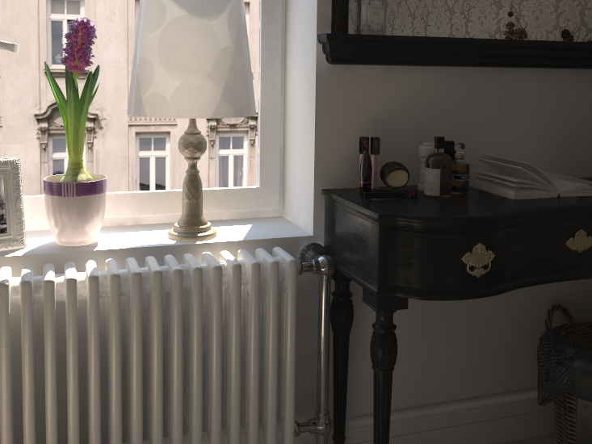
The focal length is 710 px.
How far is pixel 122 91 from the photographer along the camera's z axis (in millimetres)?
1967

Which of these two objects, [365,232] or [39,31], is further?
[39,31]

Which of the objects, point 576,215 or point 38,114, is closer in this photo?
point 576,215

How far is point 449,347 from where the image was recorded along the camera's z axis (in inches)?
86.4

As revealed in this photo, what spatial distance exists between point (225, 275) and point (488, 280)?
0.63 metres

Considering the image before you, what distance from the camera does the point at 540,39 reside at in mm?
2084

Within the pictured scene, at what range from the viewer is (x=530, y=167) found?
1.84 metres

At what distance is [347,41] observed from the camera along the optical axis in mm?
1823

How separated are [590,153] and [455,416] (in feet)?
2.99

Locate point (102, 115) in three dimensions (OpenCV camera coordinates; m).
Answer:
(-0.54, -0.30, 1.96)

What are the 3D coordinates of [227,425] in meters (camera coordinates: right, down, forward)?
(-0.17, 0.51, 1.87)

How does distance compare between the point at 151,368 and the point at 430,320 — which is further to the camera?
the point at 430,320

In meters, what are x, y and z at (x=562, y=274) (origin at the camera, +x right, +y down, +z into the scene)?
(0.67, 0.13, 1.81)

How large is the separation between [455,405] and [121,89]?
136cm

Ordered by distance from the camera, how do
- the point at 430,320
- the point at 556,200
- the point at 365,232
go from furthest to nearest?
1. the point at 430,320
2. the point at 556,200
3. the point at 365,232

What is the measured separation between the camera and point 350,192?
6.25 feet

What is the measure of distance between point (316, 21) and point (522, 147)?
30.0 inches

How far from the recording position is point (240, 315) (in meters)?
1.77

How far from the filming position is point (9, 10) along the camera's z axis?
72.0 inches

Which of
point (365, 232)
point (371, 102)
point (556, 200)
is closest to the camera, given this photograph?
point (365, 232)

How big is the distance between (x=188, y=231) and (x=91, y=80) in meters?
0.46

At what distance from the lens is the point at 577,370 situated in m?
1.44

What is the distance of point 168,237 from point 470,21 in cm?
105
